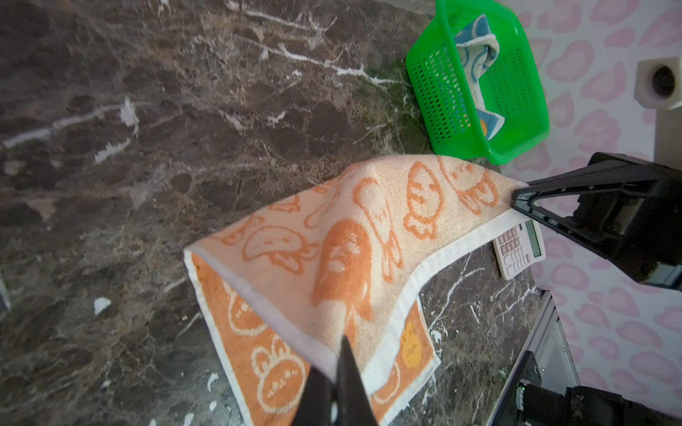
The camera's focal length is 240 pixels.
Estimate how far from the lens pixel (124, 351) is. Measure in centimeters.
17.7 cm.

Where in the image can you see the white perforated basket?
Can't see any white perforated basket.

